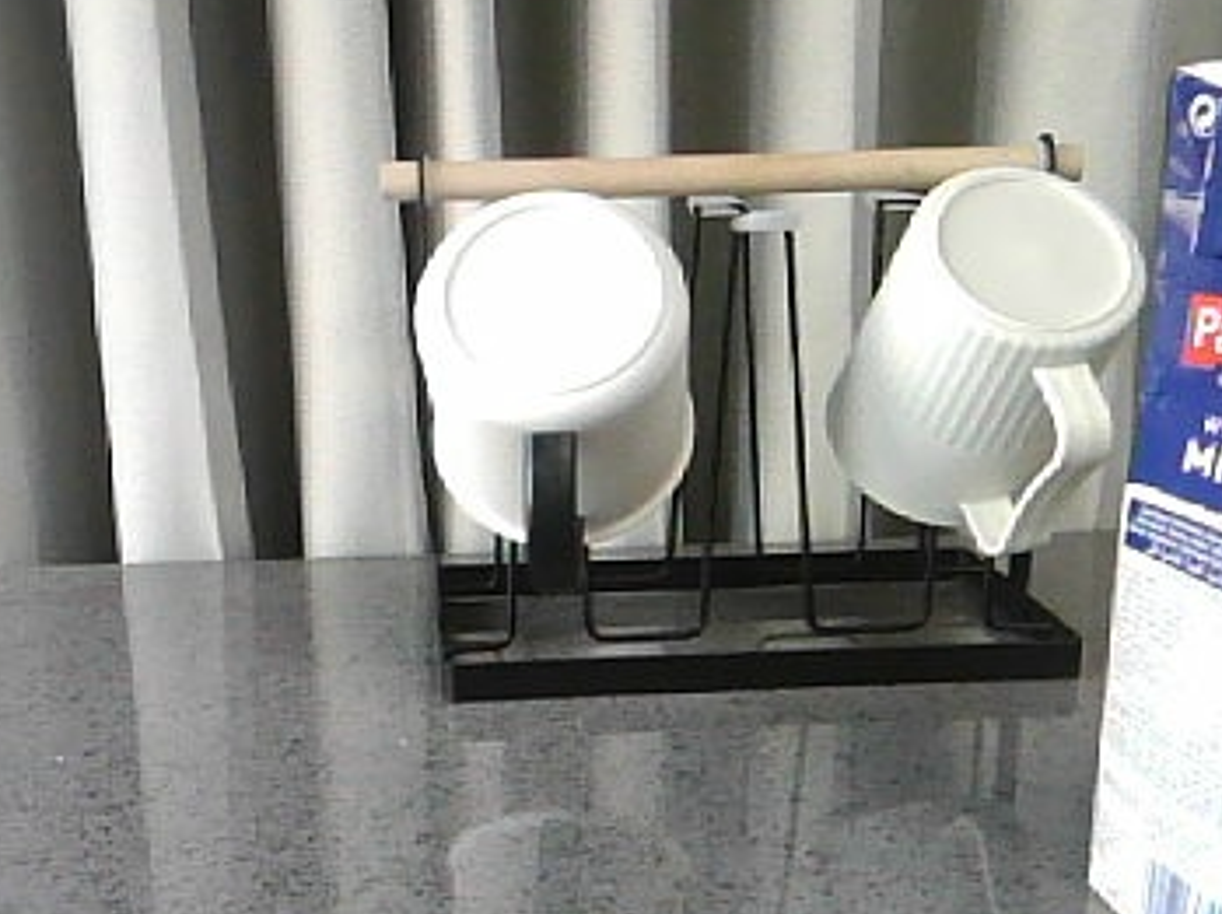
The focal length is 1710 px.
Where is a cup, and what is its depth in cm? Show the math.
Location: (968, 414)
Endpoints: (922, 521), (1080, 189)
Span in the image = √((1080 - 922)² + (521 - 189)²) = 368 px
Actual span ≈ 11.8 cm
Distance from the camera = focal length × actual span / span in the image = 1710 × 11.8 / 368 = 54.8 cm
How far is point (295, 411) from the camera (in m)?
0.780
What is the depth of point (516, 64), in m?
0.730
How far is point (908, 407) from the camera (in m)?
0.562
